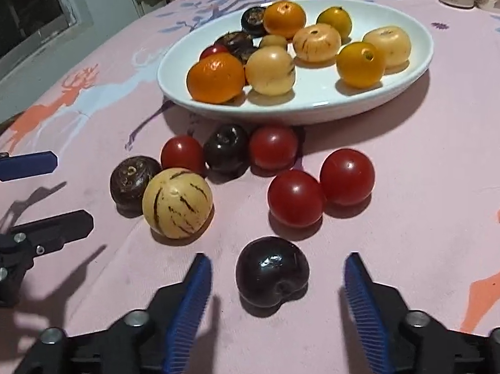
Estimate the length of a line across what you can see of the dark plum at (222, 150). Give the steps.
Real span ≈ 2.8 cm
Edge pixels: (203, 151), (248, 150)
Span in the image = √((248 − 203)² + (151 − 150)²) = 45 px
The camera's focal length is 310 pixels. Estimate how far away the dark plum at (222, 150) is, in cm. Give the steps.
Depth = focal length × real span / span in the image = 310 × 2.8 / 45 = 19.3 cm
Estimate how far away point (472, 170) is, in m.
0.168
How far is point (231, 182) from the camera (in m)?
0.195
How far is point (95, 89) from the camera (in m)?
0.341
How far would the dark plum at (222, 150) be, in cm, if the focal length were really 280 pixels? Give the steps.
Depth = focal length × real span / span in the image = 280 × 2.8 / 45 = 17.4 cm
